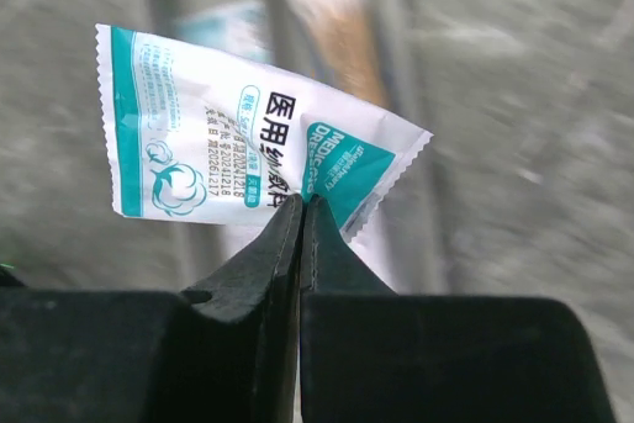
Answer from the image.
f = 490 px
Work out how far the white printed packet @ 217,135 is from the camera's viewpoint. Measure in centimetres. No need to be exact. 14
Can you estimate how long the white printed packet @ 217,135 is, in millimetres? 87
